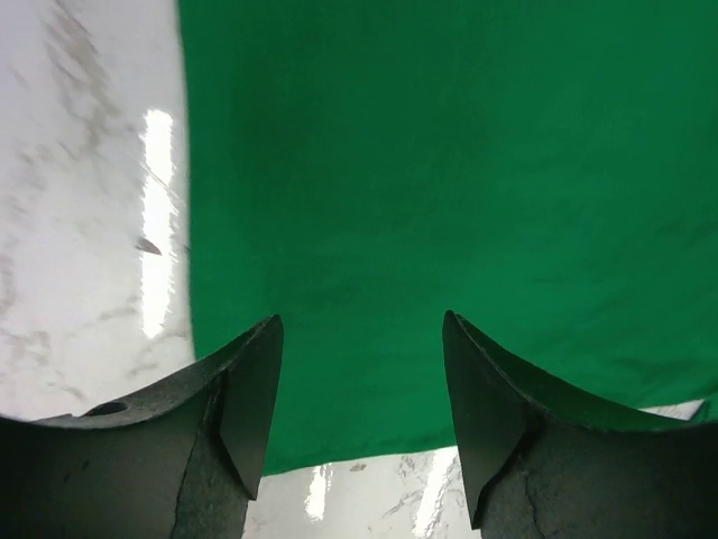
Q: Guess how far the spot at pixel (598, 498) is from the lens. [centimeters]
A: ~5.6 centimetres.
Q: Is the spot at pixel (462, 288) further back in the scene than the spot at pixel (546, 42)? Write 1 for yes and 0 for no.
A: 1
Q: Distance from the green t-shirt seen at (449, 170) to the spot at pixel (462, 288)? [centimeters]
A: ~6.8 centimetres.
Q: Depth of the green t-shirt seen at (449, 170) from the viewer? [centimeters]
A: ~22.4 centimetres.
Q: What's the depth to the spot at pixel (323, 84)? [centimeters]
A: ~19.5 centimetres.
